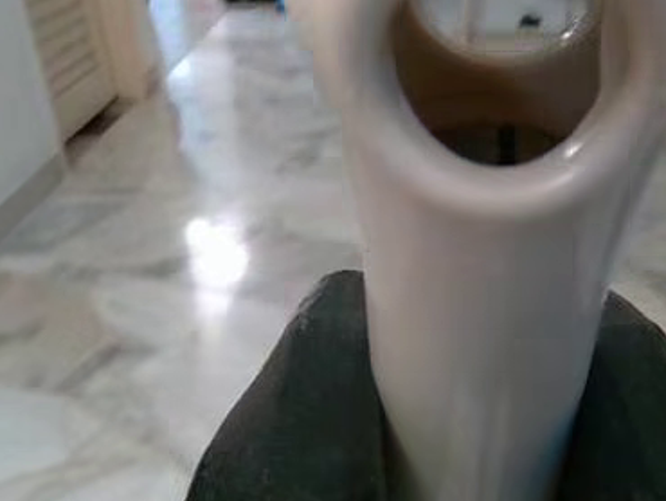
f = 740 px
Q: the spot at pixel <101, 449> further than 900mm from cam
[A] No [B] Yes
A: B
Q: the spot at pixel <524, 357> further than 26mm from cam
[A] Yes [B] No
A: A
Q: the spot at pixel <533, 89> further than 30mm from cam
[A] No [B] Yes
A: B
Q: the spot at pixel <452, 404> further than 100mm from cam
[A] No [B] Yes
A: A
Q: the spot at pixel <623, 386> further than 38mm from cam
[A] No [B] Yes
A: B
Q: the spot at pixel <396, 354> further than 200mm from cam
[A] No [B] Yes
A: A
